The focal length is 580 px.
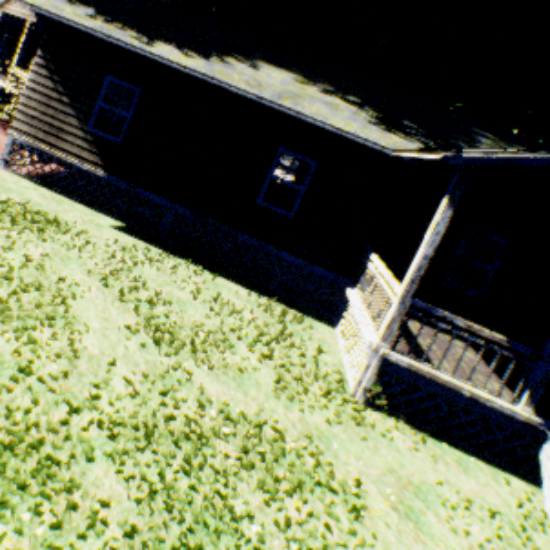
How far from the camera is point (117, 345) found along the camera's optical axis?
340 inches

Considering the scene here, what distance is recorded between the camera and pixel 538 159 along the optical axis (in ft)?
31.3

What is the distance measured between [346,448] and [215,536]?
3.64 meters

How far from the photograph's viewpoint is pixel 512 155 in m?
9.44

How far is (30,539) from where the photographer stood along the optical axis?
4.67 metres

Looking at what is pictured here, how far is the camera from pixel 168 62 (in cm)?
1331

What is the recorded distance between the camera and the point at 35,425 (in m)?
5.97

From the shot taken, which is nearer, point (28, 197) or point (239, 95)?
point (28, 197)

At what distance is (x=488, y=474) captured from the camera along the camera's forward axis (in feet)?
35.3

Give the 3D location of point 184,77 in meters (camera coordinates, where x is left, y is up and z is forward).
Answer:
(2.37, 5.20, 14.56)

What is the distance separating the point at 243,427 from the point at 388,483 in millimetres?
2140

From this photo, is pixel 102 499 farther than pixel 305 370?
No

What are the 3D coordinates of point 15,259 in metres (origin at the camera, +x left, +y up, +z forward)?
(4.58, 0.27, 9.76)

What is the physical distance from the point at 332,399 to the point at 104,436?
4.98m

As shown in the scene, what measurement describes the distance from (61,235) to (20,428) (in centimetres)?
706

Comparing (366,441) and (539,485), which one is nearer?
(366,441)

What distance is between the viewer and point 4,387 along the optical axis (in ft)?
20.7

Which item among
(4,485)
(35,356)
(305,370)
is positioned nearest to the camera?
(4,485)

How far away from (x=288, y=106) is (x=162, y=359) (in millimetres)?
7230

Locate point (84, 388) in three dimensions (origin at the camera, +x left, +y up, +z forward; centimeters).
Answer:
(236, -137, 713)

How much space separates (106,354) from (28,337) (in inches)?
45.4

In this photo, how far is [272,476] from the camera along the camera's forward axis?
724 centimetres

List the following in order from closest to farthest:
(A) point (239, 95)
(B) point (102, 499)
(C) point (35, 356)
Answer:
1. (B) point (102, 499)
2. (C) point (35, 356)
3. (A) point (239, 95)
